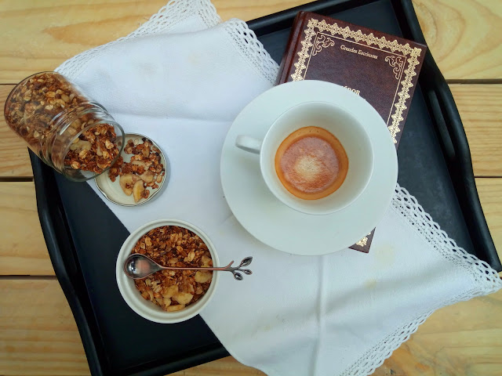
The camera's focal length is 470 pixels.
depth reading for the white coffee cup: 39.9 centimetres
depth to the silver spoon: 41.3 centimetres
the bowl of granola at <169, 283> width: 9.5 centimetres
